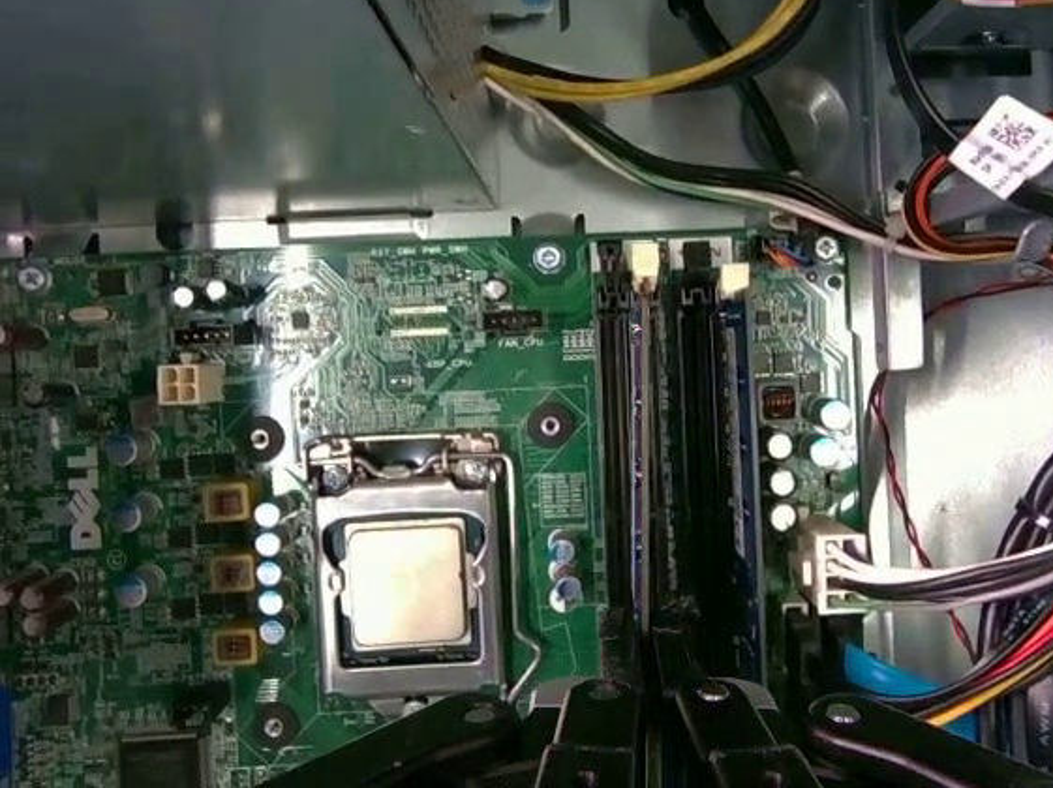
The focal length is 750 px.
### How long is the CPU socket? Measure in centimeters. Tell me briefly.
Roughly 6.6 cm at its longest.

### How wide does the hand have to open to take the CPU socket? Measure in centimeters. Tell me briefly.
Best guess: 4.5 cm.

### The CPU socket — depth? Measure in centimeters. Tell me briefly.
18.9 cm from the camera.

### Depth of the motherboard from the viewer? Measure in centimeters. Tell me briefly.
Looks like 19.0 cm.

